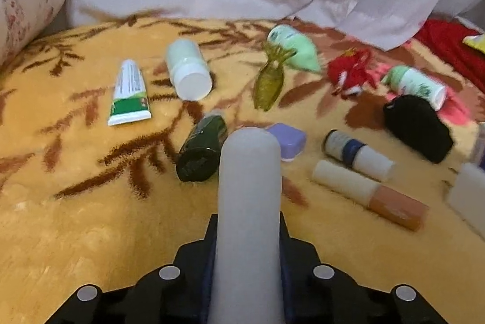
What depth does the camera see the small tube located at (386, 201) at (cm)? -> Approximately 14.9 cm
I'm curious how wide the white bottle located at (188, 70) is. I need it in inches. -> Approximately 1.5 in
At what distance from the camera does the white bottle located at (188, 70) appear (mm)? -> Approximately 244 mm
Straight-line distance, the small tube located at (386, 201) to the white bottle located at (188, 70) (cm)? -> Approximately 20.3 cm
